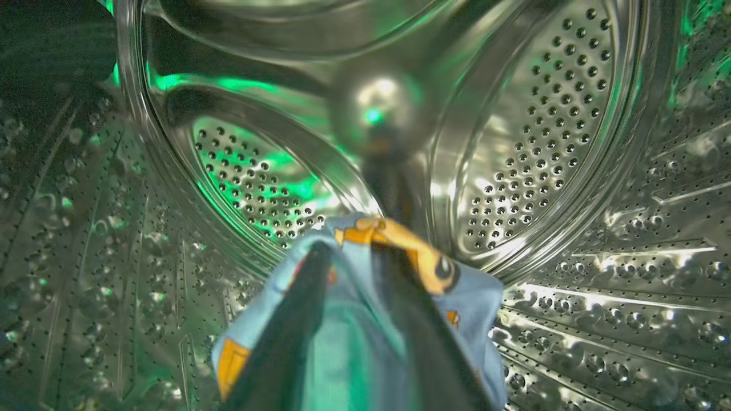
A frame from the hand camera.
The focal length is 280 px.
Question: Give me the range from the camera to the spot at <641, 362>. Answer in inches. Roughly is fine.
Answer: 8 inches or so.

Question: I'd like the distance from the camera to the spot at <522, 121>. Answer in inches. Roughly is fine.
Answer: Close to 11 inches.

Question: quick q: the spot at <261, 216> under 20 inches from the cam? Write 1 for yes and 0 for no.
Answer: 1

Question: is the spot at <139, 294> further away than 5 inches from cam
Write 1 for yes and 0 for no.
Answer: 1

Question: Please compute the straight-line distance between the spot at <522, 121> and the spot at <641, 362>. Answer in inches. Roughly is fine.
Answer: My estimate is 9 inches.

